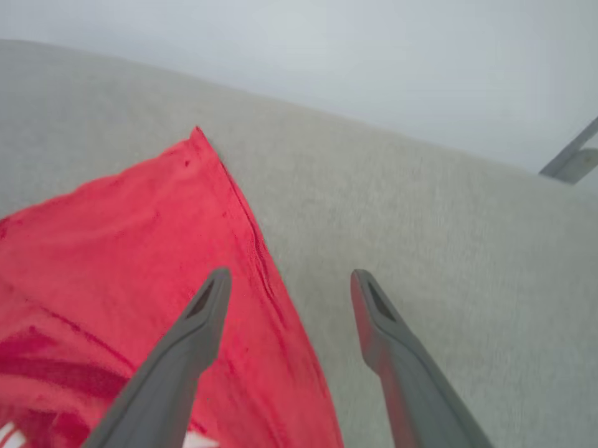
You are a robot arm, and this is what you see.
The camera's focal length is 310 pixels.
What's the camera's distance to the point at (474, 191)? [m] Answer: roughly 0.310 m
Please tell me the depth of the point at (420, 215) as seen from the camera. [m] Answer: roughly 0.288 m
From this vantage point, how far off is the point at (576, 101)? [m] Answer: roughly 0.394 m
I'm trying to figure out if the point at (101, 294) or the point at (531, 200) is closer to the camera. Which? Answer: the point at (101, 294)
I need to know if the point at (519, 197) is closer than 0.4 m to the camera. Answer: yep
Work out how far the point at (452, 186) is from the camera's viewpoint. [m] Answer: roughly 0.309 m
